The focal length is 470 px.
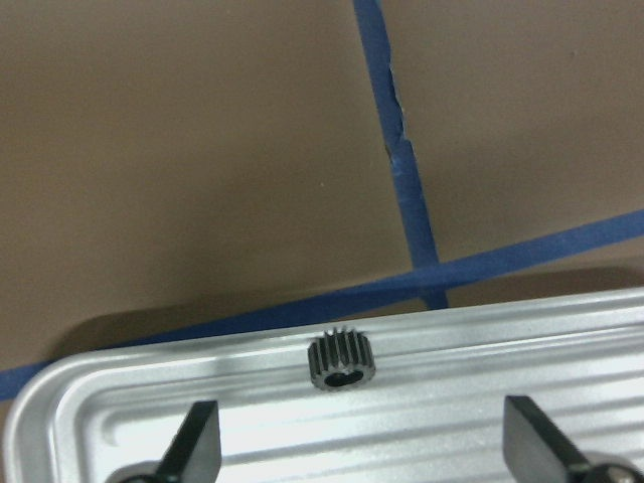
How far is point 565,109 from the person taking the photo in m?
0.18

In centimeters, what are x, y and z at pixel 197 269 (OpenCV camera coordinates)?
(-4.5, 1.0, 16.5)

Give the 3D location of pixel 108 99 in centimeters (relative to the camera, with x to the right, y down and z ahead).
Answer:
(-7.6, -5.0, 16.4)

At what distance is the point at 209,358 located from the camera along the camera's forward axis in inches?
6.21

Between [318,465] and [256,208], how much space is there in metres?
0.09

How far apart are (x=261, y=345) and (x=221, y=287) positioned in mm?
26

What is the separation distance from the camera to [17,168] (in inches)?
6.33

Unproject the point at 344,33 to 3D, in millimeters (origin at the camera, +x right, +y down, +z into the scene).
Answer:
(8, -77, 173)

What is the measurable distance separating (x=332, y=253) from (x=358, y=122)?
0.05m

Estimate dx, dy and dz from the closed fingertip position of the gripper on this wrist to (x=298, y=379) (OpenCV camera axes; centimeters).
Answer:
(-2.1, -0.9, 0.4)

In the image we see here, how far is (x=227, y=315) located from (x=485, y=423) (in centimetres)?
10.2

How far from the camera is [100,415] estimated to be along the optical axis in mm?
158

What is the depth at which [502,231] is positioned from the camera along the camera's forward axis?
17.6cm

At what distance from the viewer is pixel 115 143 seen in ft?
0.54

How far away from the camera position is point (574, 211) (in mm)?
179

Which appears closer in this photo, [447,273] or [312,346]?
[312,346]

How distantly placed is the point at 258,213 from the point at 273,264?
1.9 cm

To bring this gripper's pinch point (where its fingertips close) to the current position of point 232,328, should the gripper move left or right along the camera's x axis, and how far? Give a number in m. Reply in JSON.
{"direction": "left", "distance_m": 0.044}

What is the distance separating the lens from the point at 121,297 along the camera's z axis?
6.41 inches

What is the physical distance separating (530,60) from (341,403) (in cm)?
14.7

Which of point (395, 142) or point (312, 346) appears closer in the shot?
point (312, 346)

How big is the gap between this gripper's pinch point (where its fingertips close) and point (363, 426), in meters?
0.01

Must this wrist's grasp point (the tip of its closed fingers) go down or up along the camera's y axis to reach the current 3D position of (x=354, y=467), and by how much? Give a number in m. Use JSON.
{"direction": "down", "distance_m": 0.023}

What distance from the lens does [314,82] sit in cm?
17.1
